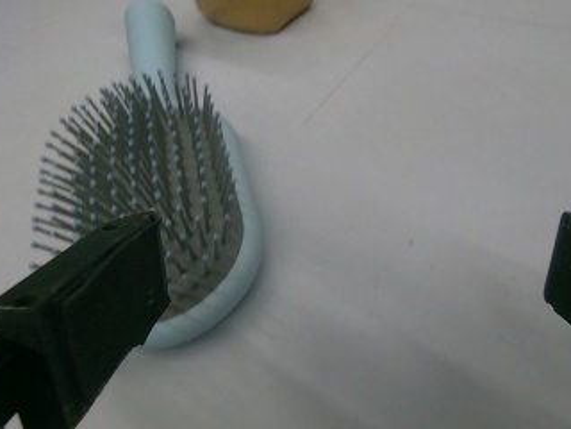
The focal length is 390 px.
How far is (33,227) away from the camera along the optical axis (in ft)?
0.581

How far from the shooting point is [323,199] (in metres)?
0.163

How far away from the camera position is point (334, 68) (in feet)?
0.722

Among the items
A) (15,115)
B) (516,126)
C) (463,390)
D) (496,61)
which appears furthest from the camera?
(15,115)

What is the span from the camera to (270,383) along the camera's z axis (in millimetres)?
121

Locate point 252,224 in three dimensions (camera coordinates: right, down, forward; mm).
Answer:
(-12, 4, 151)

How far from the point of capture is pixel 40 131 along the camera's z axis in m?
0.228

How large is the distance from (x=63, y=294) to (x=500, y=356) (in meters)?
0.117

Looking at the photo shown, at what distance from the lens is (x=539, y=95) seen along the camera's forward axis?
0.181m

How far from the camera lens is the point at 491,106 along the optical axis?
7.15 inches

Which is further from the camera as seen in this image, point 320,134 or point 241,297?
point 320,134

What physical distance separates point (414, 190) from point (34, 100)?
0.234 m

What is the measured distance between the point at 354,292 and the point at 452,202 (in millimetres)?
56

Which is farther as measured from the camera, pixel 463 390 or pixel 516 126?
pixel 516 126

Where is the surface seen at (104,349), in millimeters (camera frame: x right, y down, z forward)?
(-31, 23, 68)

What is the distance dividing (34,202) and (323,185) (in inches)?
5.40

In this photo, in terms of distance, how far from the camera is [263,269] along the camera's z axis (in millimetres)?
147

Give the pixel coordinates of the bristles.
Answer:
[140, 168]
